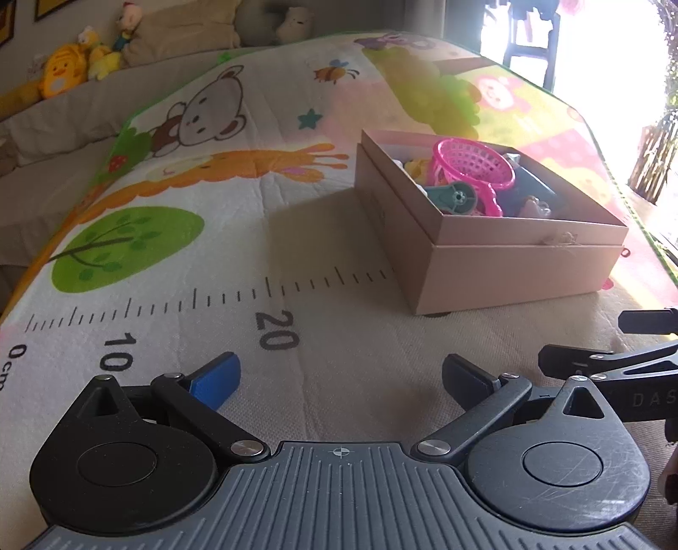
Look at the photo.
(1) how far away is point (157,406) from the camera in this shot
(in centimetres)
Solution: Around 8.4 centimetres.
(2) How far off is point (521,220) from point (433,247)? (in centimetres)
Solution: Around 5.9 centimetres.
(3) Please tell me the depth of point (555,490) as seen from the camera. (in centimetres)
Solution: Around 3.9 centimetres.
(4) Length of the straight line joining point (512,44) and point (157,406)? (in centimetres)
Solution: Around 366.4 centimetres.
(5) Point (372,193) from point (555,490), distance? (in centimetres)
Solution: Around 25.4 centimetres.
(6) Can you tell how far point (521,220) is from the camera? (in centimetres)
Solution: Around 15.9 centimetres.
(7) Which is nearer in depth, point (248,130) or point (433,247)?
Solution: Point (433,247).
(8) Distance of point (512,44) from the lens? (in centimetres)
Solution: Around 216.6 centimetres.
